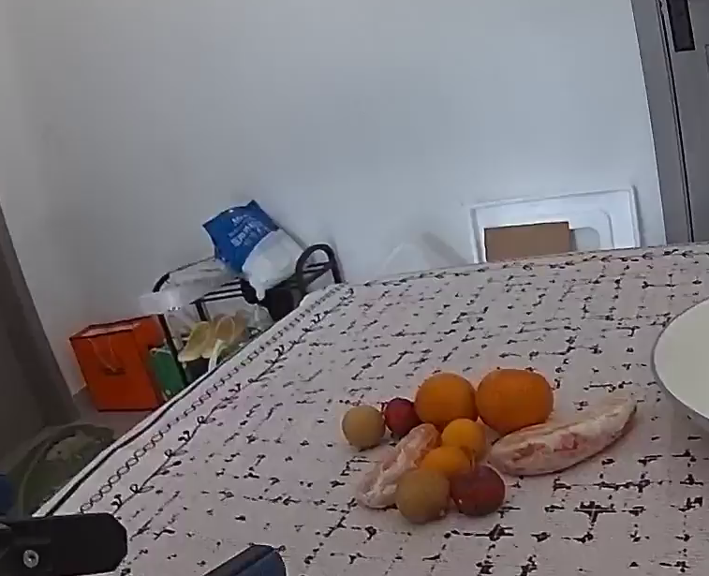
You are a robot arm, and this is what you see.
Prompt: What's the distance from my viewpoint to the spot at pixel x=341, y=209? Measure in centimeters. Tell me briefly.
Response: Roughly 216.7 cm.

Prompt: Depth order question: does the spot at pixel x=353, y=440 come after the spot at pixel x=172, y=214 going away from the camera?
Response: No.

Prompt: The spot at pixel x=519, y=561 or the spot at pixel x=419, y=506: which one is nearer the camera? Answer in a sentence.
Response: That's the spot at pixel x=519, y=561.

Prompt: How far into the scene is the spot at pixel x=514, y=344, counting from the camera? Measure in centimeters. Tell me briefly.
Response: Approximately 48.7 cm.

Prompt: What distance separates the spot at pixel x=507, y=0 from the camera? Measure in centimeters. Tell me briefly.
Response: About 173.5 cm.

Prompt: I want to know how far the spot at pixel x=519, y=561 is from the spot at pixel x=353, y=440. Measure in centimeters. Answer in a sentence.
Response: They're about 15.6 cm apart.

